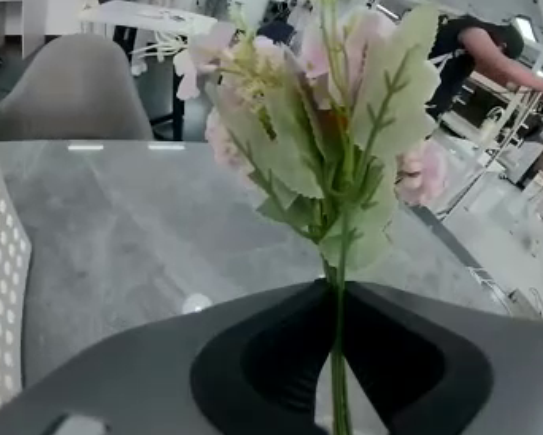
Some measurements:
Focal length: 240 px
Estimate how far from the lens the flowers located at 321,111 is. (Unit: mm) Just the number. 83
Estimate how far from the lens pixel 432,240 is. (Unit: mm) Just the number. 355
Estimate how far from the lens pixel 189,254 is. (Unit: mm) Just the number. 251
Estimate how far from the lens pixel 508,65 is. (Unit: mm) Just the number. 491
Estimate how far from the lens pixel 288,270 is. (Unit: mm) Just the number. 266
